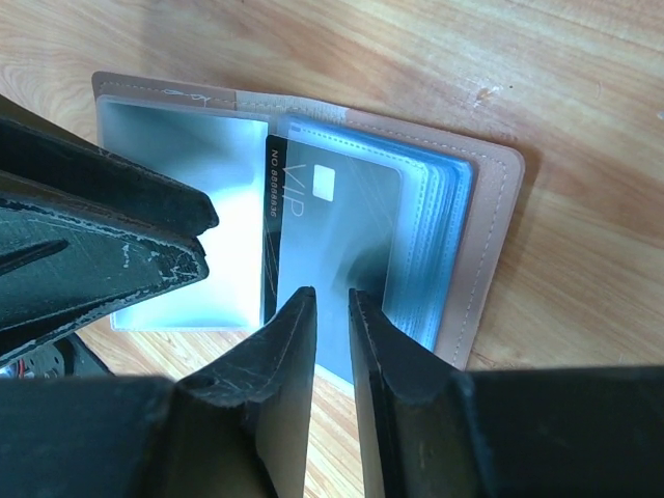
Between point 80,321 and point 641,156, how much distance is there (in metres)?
0.15

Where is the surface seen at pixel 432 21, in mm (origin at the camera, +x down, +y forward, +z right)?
(-64, 123, 28)

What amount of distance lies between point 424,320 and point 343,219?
0.04m

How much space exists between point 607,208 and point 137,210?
0.14 m

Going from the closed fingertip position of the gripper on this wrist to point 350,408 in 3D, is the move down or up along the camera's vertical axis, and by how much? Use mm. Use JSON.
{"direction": "down", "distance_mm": 51}

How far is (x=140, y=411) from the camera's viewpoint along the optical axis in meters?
0.03

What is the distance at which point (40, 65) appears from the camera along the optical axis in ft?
0.81

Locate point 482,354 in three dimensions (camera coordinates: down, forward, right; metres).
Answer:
(0.035, 0.147, 0.050)

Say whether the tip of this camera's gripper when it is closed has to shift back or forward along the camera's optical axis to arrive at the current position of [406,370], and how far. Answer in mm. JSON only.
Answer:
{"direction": "back", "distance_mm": 70}

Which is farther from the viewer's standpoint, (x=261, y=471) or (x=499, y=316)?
(x=499, y=316)

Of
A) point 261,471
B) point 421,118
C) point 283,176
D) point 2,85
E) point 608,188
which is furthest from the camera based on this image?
point 2,85

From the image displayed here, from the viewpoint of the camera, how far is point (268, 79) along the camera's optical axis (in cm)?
16.2

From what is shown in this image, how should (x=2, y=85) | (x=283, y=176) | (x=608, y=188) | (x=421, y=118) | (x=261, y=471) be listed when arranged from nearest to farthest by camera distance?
1. (x=261, y=471)
2. (x=608, y=188)
3. (x=421, y=118)
4. (x=283, y=176)
5. (x=2, y=85)

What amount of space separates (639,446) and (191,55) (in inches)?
7.57

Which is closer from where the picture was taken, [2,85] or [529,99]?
[529,99]

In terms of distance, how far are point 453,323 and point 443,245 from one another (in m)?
0.03

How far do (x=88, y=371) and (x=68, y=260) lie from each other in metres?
0.27

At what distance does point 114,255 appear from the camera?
118 millimetres

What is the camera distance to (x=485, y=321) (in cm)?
14.2

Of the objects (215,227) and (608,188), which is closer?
(608,188)

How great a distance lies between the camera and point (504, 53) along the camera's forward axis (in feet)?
0.38

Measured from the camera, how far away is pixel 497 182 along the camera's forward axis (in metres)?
0.13

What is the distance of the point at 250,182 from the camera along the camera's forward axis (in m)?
0.16

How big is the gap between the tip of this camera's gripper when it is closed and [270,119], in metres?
0.06

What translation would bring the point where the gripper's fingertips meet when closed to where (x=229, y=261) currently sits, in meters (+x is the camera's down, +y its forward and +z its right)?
(-0.012, 0.024, -0.036)

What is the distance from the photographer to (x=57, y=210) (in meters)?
0.11

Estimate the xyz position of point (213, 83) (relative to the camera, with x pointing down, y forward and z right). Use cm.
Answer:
(-6.6, 17.8, -4.8)
